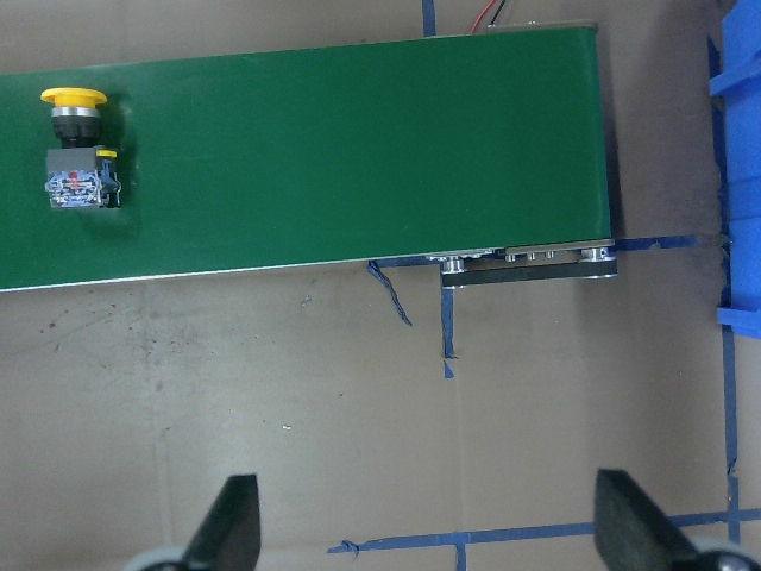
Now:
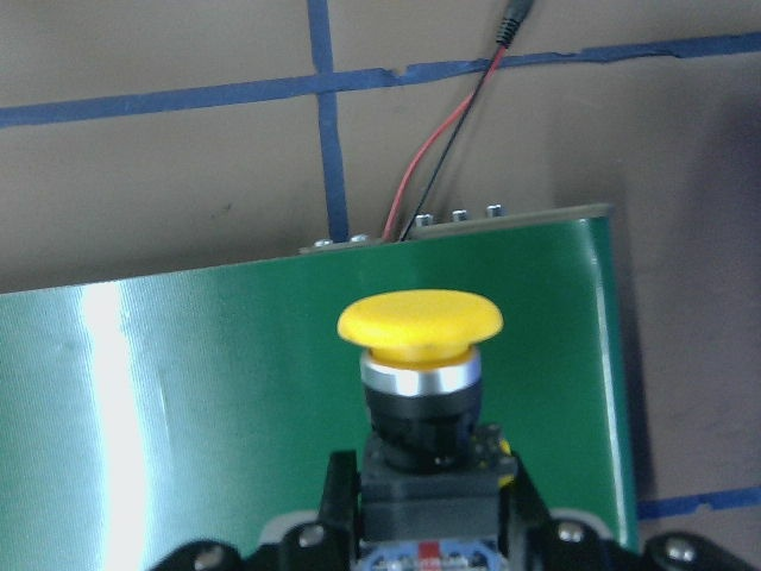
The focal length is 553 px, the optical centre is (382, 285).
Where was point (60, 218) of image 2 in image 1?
[257, 44]
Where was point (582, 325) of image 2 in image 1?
[578, 89]
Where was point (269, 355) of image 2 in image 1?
[403, 97]
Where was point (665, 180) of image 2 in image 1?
[635, 37]
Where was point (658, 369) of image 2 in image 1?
[627, 157]
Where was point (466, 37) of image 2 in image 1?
out of view
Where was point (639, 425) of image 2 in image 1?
[613, 193]
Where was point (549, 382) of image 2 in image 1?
[559, 120]
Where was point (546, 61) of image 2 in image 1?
out of view
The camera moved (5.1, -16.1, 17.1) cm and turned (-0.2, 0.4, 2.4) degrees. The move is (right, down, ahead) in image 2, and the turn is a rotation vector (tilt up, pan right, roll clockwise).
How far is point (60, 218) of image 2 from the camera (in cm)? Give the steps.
Same point in image 1: (257, 44)
Lens distortion: small
Without the rotation = (257, 44) rotated by (0.2, -0.4, -2.4) degrees = (243, 47)
Disparity in x = 243 - 60 = 183 px
Pixels from centre = 243 - 382 = -139 px
Depth = (focal length * move right - pixels from centre * move ahead) / disparity = (553 * 5.1 - (-139) * 17.1) / 183 = (2820.3 - (-2376.9)) / 183 = 5197.2 / 183 = 28.4 cm
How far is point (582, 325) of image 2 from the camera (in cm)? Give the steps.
Same point in image 1: (578, 89)
Lens distortion: small
Without the rotation = (578, 89) rotated by (0.2, -0.4, -2.4) degrees = (566, 79)
Disparity in y = 79 - 325 = -246 px
Pixels from centre = 79 - 285 = -206 px
Depth = (focal length * move down - pixels from centre * move ahead) / disparity = (553 * (-16.1) - (-206) * 17.1) / (-246) = (-8903.3 - (-3522.6)) / (-246) = -5380.7 / (-246) = 21.9 cm
